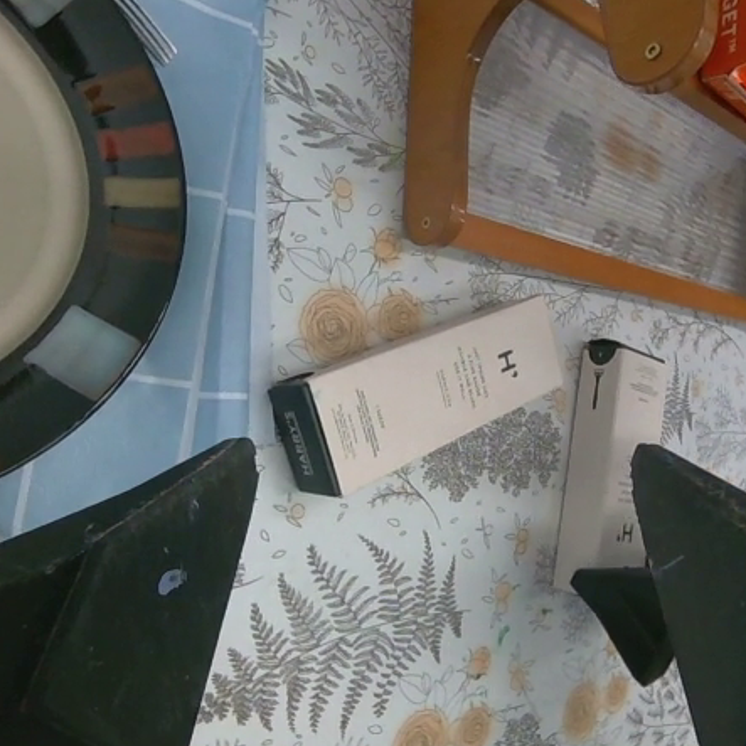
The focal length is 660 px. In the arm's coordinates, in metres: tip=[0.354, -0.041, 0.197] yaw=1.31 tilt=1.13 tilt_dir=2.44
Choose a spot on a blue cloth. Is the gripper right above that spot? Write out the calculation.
Blue cloth: at (182, 399)
Spot straight below the gripper: (176, 443)
Gap right in the image ≈ 0.001 m
Gap up in the image ≈ 0.018 m
Image right, in the arm's axes = (cos(yaw), sin(yaw)) = (cos(1.31), sin(1.31)) = (0.258, 0.966)
Image up, in the arm's axes = (-sin(yaw), cos(yaw)) = (-0.966, 0.258)
Move = gap right × image right + gap up × image up = 0.001 × (0.258, 0.966) + 0.018 × (-0.966, 0.258) = (-0.017, 0.006) m
Goal = tip + move = (0.354, -0.041) + (-0.017, 0.006) = (0.337, -0.035) m
Distance to move = √((-0.017)² + 0.006²) = 0.018 m
Lined up (within 0.02 m)? 0.018 < 0.02, so yes
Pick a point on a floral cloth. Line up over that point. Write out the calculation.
Floral cloth: at (403, 640)
Spot straight below the gripper: (176, 443)
Gap right in the image ≈ 0.131 m
Gap up in the image ≈ -0.109 m
Image right, in the arm's axes = (cos(yaw), sin(yaw)) = (cos(1.31), sin(1.31)) = (0.258, 0.966)
Image up, in the arm's axes = (-sin(yaw), cos(yaw)) = (-0.966, 0.258)
Move = gap right × image right + gap up × image up = 0.131 × (0.258, 0.966) + (-0.109) × (-0.966, 0.258) = (0.139, 0.098) m
Goal = tip + move = (0.354, -0.041) + (0.139, 0.098) = (0.493, 0.057) m
Distance to move = √(0.139² + 0.098²) = 0.170 m
Already lined up (within 0.02 m)? 0.170 ≥ 0.02, so no
